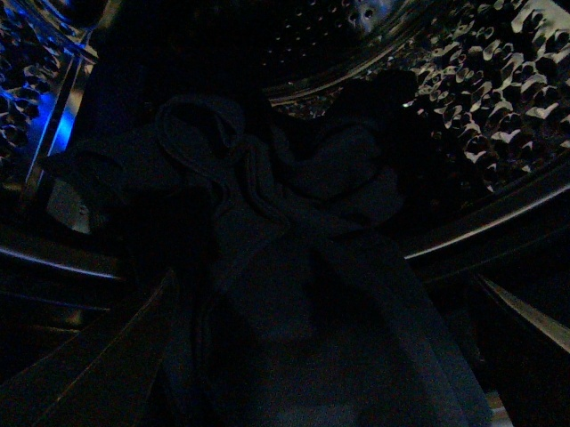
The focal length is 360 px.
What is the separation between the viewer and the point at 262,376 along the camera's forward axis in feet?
0.50

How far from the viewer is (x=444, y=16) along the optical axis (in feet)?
1.32

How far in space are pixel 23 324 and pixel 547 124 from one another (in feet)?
1.22

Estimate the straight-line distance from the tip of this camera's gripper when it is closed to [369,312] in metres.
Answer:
0.09

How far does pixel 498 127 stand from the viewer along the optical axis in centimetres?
31.1

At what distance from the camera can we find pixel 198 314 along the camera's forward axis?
0.17m

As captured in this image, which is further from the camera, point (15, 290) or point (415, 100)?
point (415, 100)

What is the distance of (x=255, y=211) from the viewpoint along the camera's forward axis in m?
0.24

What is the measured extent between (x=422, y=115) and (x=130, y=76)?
31.2 centimetres

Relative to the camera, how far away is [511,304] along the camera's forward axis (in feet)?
0.27

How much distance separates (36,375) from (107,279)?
0.13 metres

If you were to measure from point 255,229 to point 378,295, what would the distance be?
0.08 metres

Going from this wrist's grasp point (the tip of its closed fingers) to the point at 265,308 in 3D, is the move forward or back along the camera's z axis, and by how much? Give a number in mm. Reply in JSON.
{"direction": "forward", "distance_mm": 75}

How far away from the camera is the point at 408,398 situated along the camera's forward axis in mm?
147

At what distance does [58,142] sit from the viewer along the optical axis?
306mm

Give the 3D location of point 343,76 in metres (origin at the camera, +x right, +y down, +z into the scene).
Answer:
(0.082, -0.201, 0.497)

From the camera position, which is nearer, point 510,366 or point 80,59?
point 510,366

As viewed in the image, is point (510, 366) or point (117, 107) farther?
point (117, 107)

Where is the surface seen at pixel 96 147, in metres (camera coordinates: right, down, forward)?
(-0.115, -0.044, 0.216)

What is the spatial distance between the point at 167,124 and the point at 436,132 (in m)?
0.27

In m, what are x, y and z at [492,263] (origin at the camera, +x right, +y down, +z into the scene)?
(0.121, 0.026, 0.205)

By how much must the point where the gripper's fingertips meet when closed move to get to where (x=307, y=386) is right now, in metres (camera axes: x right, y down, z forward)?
(0.000, 0.053, 0.049)

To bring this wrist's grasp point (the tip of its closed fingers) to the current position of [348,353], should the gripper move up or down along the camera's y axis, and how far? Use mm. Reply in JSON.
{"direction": "down", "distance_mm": 43}

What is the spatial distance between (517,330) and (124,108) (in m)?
0.35

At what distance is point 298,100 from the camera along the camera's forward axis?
1.637 ft

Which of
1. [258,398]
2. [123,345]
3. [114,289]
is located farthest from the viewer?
[114,289]

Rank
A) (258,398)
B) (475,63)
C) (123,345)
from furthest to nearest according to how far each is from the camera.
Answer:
(475,63) > (258,398) > (123,345)
